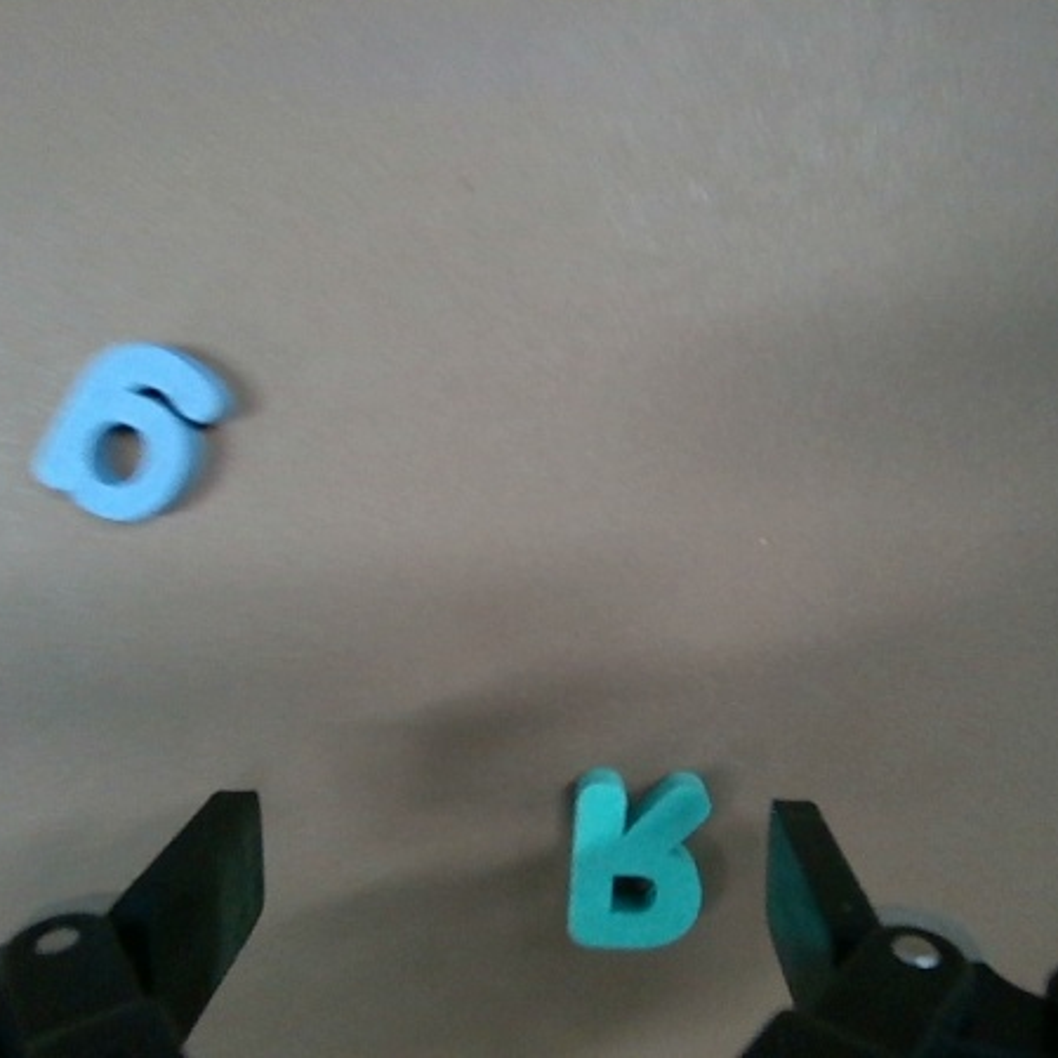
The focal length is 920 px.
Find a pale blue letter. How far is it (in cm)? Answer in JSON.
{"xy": [128, 432], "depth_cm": 16.7}
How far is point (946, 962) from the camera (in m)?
0.103
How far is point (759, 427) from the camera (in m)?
0.171
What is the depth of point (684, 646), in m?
0.176
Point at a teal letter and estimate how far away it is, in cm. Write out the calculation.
Position in the image: (637, 861)
Edge pixels: (634, 949), (643, 794)
Span in the image = sqrt((643 - 634)^2 + (949 - 794)^2) = 155 px
Actual span ≈ 3.0 cm
Distance = focal length * actual span / span in the image = 920 * 3.0 / 155 = 17.8 cm
